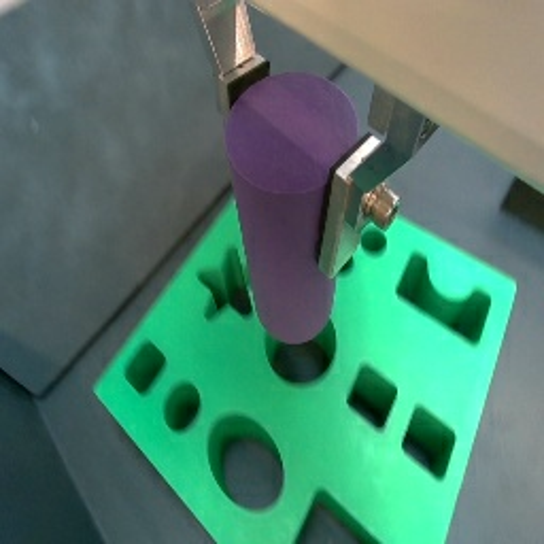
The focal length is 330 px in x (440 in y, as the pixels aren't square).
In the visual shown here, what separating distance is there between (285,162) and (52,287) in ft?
0.908

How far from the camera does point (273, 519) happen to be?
201 millimetres

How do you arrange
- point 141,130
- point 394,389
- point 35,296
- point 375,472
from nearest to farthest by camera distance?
point 375,472
point 394,389
point 35,296
point 141,130

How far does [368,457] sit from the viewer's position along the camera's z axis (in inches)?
8.29

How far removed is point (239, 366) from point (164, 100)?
9.18 inches

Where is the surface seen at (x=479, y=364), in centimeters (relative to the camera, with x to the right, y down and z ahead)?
(14.8, 4.7, 22.9)

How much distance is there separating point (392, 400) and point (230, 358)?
0.120m

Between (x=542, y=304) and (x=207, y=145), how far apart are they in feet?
1.154

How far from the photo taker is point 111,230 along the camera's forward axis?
328 millimetres

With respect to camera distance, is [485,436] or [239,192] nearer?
[239,192]

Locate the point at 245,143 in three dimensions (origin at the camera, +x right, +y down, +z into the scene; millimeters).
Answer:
(-7, -36, 121)

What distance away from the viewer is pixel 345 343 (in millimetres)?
245

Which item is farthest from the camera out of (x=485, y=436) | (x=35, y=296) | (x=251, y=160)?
(x=35, y=296)

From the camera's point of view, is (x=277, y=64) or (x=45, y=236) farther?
(x=277, y=64)

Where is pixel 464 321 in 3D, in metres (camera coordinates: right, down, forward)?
(0.164, 0.030, 0.273)

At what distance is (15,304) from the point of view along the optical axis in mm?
286

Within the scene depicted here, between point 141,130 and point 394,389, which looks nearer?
point 394,389

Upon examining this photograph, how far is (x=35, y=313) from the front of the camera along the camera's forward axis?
29.4 centimetres

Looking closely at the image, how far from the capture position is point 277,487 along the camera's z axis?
251 mm

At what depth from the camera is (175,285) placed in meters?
0.282

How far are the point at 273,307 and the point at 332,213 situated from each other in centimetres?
6.2

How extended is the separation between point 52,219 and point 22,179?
0.033 metres

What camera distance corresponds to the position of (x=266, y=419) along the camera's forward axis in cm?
22.7
